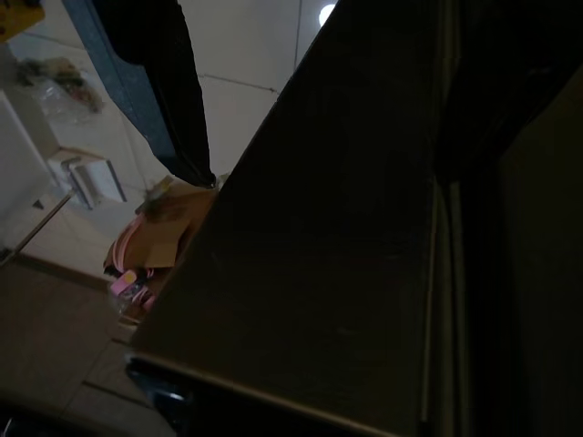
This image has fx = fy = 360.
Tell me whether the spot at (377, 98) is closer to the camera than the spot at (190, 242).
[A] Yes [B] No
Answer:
B
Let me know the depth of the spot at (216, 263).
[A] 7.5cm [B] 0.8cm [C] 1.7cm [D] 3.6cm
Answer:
A
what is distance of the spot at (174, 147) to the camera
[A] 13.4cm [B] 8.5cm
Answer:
B
